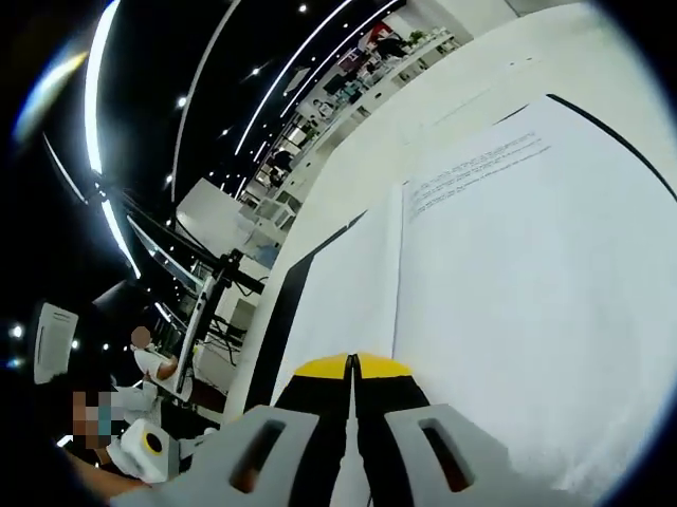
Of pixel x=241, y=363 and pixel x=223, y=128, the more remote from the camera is pixel x=223, y=128.
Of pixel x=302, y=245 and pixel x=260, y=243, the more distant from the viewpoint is pixel x=260, y=243.
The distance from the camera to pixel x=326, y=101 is 4.77 m.
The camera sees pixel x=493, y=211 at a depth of 0.11 m.
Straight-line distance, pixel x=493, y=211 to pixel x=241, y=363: 0.49 m.
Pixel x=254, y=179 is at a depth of 5.05 m.
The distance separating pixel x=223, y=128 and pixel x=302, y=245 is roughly 4.76 m.
